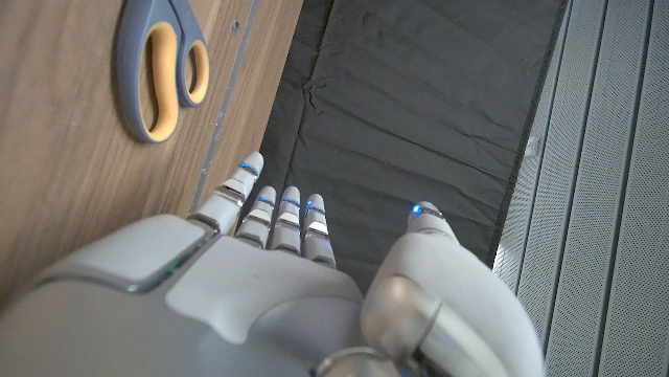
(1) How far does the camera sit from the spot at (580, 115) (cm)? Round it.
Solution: 135 cm.
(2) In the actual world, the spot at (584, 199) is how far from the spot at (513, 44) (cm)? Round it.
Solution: 96 cm.
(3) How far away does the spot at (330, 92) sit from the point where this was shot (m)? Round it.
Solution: 0.67 m.
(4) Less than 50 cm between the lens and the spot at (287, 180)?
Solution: No.
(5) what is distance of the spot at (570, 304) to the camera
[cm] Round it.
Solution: 114 cm.
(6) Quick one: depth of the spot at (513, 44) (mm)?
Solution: 803 mm.
